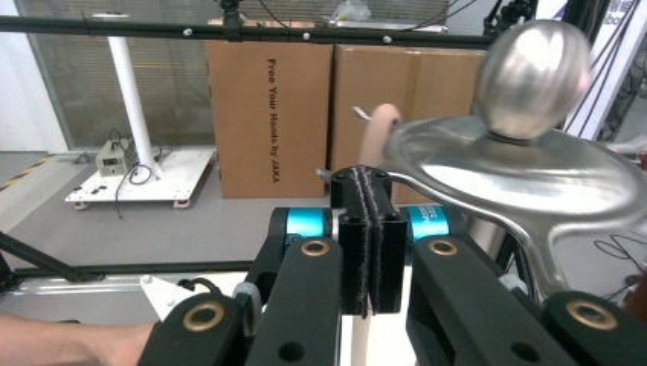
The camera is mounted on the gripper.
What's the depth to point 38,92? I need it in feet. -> 8 ft
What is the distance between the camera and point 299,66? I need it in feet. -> 6 ft
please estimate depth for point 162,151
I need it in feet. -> 8 ft
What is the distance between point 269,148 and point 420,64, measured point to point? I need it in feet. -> 3 ft
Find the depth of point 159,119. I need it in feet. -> 8 ft
